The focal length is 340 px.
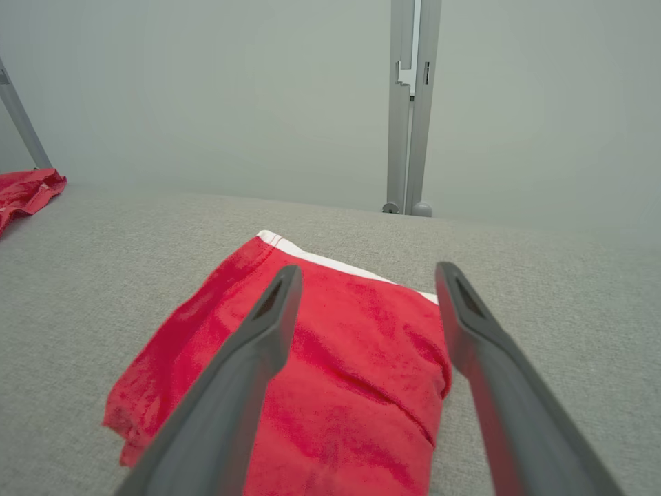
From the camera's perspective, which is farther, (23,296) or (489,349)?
(23,296)

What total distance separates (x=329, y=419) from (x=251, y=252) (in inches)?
5.07

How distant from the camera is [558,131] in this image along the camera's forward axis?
0.544m

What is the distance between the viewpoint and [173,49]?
2.247 ft

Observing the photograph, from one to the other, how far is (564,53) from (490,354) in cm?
61.6

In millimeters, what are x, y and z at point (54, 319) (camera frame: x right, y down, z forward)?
(-223, 58, 282)

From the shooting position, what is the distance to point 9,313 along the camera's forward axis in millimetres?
293

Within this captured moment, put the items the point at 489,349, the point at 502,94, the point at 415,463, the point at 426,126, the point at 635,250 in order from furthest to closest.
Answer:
the point at 426,126
the point at 502,94
the point at 635,250
the point at 415,463
the point at 489,349

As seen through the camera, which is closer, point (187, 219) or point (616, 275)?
point (616, 275)

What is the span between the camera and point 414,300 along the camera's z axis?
20.2 cm

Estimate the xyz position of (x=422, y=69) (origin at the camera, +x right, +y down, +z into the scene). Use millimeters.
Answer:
(158, -309, 568)

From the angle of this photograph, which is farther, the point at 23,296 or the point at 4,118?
the point at 4,118

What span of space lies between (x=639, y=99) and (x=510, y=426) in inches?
26.47

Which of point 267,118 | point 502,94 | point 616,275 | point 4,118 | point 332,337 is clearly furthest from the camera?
point 4,118

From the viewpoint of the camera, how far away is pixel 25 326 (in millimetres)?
278

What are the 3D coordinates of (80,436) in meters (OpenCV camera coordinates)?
(-0.147, 0.111, 0.203)

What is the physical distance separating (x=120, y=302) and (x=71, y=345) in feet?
0.153

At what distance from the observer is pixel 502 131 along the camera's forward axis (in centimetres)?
57.6

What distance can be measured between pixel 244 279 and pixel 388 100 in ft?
1.651

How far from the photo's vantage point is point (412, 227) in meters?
0.386

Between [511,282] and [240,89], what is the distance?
2.066 ft

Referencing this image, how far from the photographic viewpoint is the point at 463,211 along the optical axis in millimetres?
682

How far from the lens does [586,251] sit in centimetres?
33.4
